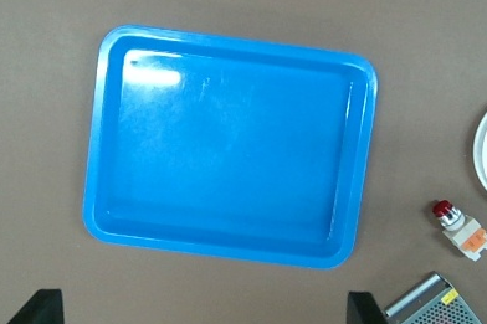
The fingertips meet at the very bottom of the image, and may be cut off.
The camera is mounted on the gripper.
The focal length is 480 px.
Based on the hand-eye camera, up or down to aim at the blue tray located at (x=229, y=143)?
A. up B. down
A.
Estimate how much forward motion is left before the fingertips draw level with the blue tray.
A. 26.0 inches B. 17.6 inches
B.
